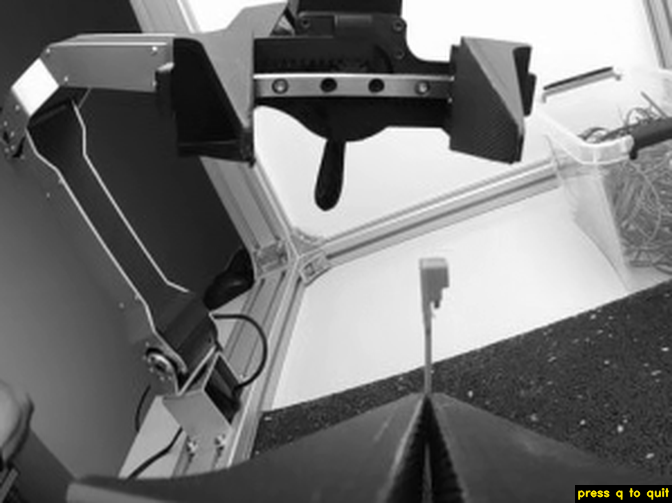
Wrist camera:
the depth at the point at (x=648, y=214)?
41.5 centimeters

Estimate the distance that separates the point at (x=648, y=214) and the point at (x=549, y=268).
16.8 centimeters

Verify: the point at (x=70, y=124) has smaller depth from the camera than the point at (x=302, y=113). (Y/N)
N

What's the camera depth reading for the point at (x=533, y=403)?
38.6 centimeters

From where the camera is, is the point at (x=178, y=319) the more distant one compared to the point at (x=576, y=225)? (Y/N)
N

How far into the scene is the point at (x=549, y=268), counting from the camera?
56.9 centimeters

